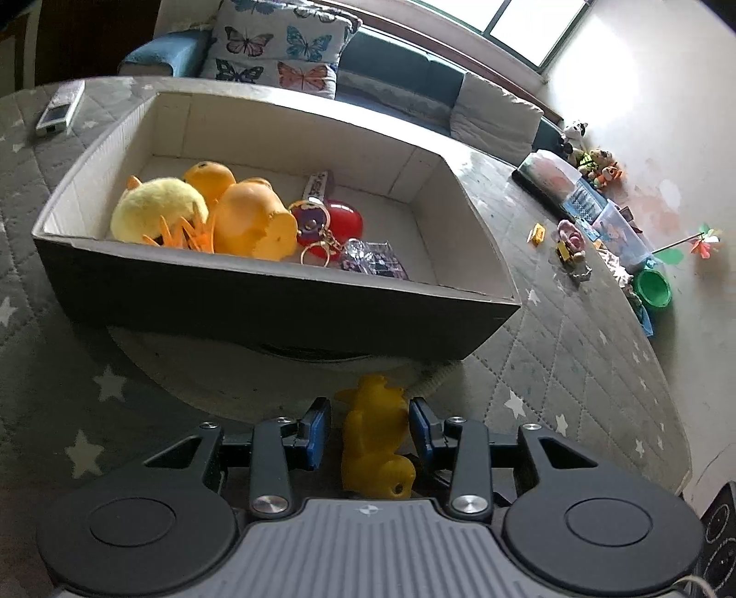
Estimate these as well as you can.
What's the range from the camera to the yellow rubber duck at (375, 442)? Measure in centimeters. 14.4
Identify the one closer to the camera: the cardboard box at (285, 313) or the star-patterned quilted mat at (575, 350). cardboard box
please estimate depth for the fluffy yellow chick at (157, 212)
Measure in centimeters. 13.8
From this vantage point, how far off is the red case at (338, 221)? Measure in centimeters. 23.4
